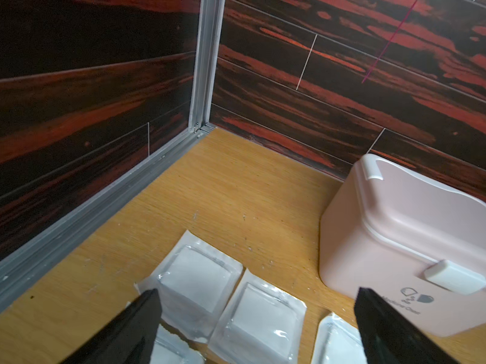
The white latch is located 9.6 inches from the end effector's fingertips.
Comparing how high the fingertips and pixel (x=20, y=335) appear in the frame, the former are higher.
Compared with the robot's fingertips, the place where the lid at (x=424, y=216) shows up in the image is higher.
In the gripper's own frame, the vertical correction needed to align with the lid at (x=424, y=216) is 1.9 inches down.
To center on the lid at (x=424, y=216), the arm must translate right.
